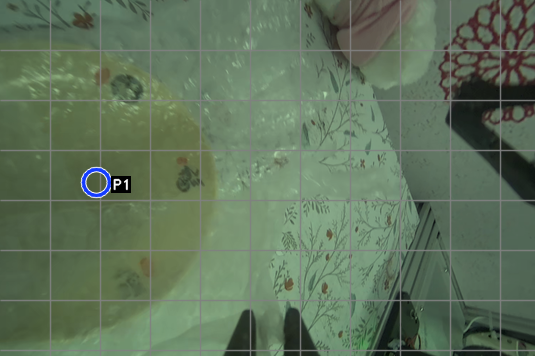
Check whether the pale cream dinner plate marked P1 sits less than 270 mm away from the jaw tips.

yes

